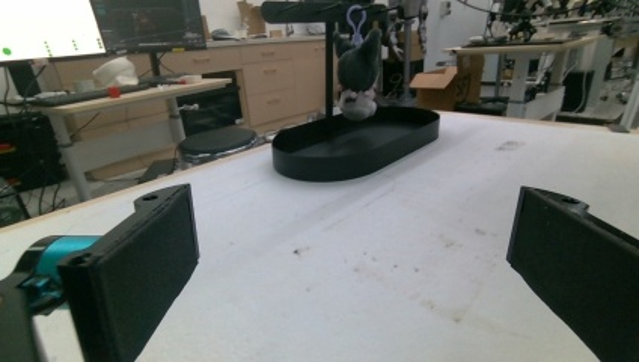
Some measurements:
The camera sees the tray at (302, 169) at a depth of 37.2 cm.
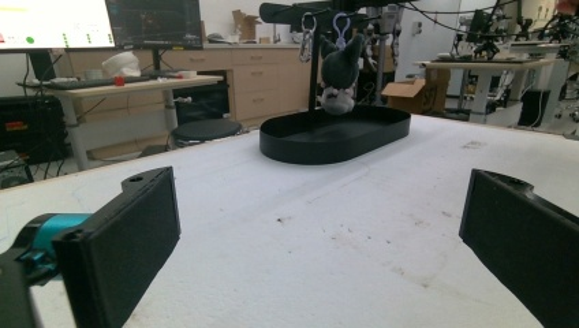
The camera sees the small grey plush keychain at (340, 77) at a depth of 48.1 cm.
